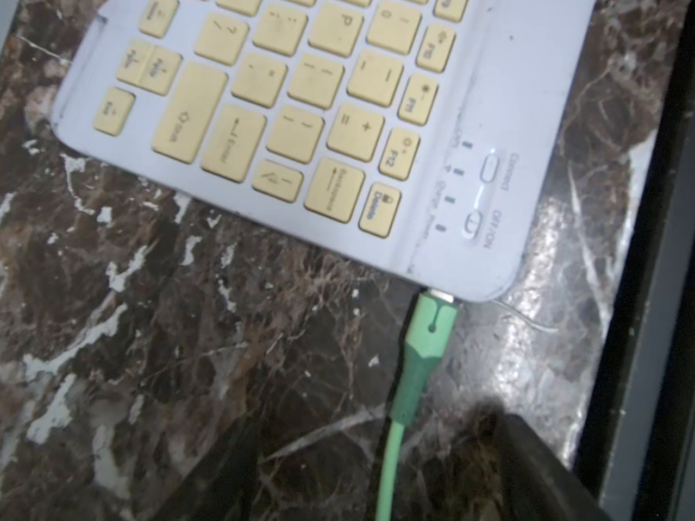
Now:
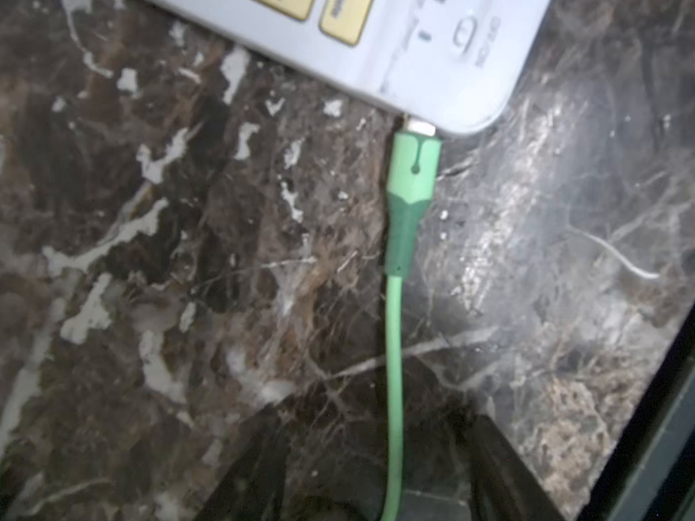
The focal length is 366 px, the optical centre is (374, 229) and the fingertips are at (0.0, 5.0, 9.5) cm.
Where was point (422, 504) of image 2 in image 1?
out of view
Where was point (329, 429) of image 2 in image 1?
[264, 519]
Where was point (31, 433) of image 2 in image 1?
out of view
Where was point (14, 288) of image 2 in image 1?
out of view
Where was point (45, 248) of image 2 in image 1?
[26, 355]
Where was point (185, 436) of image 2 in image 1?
out of view
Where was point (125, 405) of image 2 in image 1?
[74, 505]
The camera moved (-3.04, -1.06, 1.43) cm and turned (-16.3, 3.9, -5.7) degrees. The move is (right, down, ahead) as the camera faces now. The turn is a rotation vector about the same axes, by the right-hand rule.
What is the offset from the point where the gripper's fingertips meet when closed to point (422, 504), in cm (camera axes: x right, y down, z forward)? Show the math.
Match in image 1: out of view, so can't triangulate
Depth by eye ~ 10.0 cm
Right of the camera ~ 1.3 cm
Down from the camera ~ 7.1 cm
Offset = (right, down, depth) - fingertips = (1.3, 7.1, 10.0) - (0.0, 5.0, 9.5) = (1.3, 2.1, 0.5) cm
If I closed now, would that point be between the fingertips? no
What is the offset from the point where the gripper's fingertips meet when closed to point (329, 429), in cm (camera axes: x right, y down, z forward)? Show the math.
Match in image 1: (264, 519)
Lens distortion: small
Corrected for the turn = (264, 519) rotated by (16.3, -3.9, 5.7) degrees = (235, 371)
Shift in x = 235 - 329 = -94 px
Pixels from centre = 235 - 374 = -139 px
Depth = (focal length * move right - pixels from centre * move ahead) / shift = (366 * (-3.04) - (-139) * 1.43) / (-94) = (-1112.64 - (-198.77)) / (-94) = -913.87 / (-94) = 9.7 cm
Right of the camera ~ -1.2 cm
Down from the camera ~ 5.0 cm
Offset = (right, down, depth) - fingertips = (-1.2, 5.0, 9.7) - (0.0, 5.0, 9.5) = (-1.2, 0.0, 0.2) cm
If I closed now, would that point be between the fingertips? yes
